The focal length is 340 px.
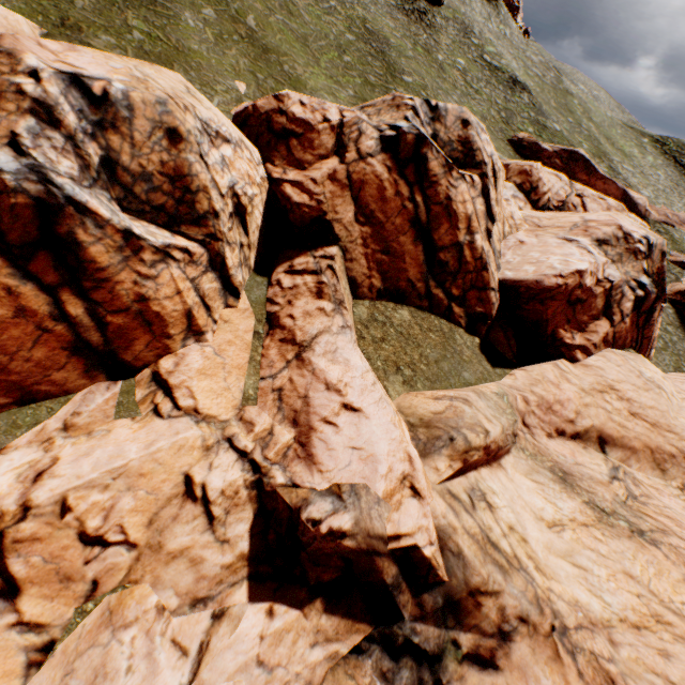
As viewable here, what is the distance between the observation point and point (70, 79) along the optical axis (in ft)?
31.2

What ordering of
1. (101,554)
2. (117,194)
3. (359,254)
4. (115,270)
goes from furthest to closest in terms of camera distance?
(359,254), (117,194), (115,270), (101,554)

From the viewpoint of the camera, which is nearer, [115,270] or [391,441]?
[115,270]

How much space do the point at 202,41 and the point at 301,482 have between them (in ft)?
93.4

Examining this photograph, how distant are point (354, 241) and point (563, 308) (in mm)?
12766

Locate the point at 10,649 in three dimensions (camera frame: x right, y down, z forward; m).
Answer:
(-7.41, 6.84, 7.64)

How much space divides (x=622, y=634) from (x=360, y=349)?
41.8 feet

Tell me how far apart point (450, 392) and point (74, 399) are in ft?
45.7

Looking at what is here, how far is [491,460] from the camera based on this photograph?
14398mm

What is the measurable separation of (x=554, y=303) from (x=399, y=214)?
10.1 meters

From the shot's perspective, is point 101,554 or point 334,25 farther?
point 334,25

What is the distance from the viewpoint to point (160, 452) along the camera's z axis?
405 inches

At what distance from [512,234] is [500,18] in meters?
52.5

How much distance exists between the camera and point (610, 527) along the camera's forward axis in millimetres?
13148

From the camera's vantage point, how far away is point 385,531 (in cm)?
1004

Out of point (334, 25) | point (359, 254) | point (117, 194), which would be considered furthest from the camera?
point (334, 25)

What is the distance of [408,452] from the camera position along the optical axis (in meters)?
11.7

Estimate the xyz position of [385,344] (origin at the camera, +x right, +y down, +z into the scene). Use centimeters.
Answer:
(212, 8, 1673)

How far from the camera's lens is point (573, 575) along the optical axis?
37.2 ft

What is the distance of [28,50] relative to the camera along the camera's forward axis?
939cm

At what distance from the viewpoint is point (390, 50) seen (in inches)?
1398

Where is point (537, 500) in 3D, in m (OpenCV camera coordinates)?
(7.74, 6.26, 13.58)
